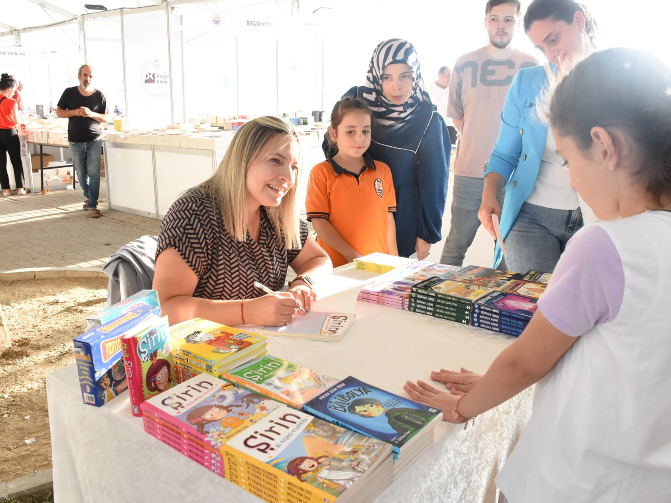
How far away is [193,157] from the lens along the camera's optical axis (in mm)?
5981

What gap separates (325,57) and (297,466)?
10.6 m

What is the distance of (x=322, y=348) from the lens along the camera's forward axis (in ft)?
4.58

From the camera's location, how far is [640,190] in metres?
0.85

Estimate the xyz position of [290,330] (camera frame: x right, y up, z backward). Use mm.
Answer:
(-126, -218, -1495)

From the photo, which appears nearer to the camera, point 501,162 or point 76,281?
point 501,162

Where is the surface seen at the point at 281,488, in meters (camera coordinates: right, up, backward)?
(-0.08, -0.35, -0.80)

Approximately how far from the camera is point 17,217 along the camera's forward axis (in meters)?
6.89

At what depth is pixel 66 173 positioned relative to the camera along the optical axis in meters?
9.19

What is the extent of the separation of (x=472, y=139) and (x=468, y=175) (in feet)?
0.74

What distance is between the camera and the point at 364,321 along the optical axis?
62.5 inches

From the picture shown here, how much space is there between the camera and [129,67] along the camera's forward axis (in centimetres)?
762

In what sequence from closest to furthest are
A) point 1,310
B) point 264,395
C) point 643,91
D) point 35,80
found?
point 643,91 < point 264,395 < point 1,310 < point 35,80

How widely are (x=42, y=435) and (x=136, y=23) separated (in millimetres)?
6816

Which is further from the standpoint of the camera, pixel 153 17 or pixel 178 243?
pixel 153 17

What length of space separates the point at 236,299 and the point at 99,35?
2076 cm

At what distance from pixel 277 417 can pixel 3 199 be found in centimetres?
881

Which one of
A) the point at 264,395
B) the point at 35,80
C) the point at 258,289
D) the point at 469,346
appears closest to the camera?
the point at 264,395

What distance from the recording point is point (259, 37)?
27.7 feet

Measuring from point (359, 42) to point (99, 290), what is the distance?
10204 millimetres

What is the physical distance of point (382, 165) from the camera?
2.59 meters

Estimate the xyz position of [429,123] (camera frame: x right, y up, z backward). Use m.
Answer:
(0.46, 0.63, -2.65)
